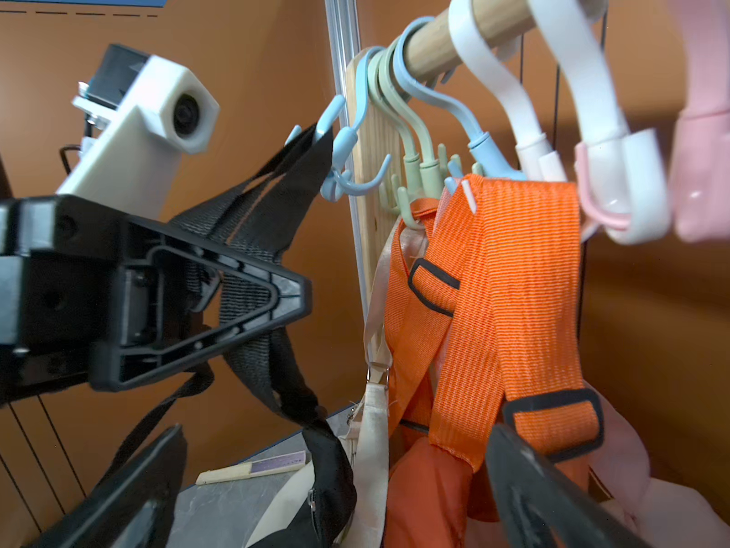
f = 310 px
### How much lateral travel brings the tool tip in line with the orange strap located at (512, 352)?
Maybe 3.4 inches right.

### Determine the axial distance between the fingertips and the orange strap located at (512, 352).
Estimated 2.3 inches.

